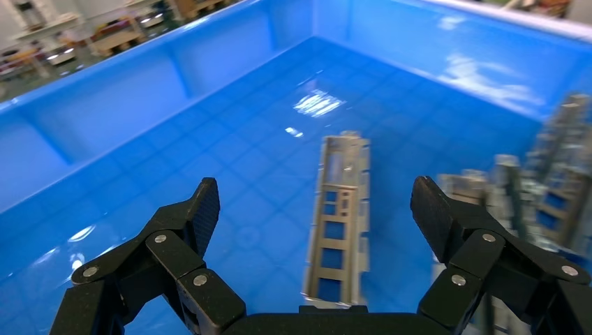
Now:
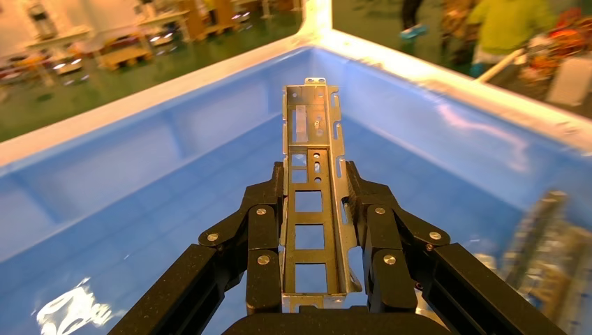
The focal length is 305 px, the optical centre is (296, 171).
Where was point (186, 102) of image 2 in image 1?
[186, 36]
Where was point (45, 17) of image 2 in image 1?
[31, 6]
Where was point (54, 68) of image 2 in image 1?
[48, 59]
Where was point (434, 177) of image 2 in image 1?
[448, 99]
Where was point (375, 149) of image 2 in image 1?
[384, 78]
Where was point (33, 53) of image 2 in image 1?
[24, 46]
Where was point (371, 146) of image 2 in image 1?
[379, 76]
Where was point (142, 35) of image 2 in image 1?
[132, 17]
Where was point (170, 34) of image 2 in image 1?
[160, 14]
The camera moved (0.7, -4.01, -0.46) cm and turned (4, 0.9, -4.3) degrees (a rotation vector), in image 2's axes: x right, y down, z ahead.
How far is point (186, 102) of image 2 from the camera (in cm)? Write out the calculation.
Same point in image 1: (186, 36)
Lens distortion: small
With the camera's turn undone = (186, 36) rotated by (-4, -0.9, 4.3) degrees = (193, 52)
Disparity in y = 52 - 102 = -50 px
Pixels from centre = 52 - 171 = -119 px
Depth = (focal length * move down - pixels from centre * move ahead) / disparity = (305 * (-4.01) - (-119) * (-0.46)) / (-50) = (-1223.05 - 54.74) / (-50) = -1277.79 / (-50) = 25.6 cm
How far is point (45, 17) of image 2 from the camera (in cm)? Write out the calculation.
Same point in image 1: (31, 6)
Lens distortion: small
With the camera's turn undone = (31, 6) rotated by (-4, -0.9, 4.3) degrees = (45, 12)
Disparity in y = 12 - 17 = -5 px, too small to triangulate
Estimated depth ≈ 251.8 cm
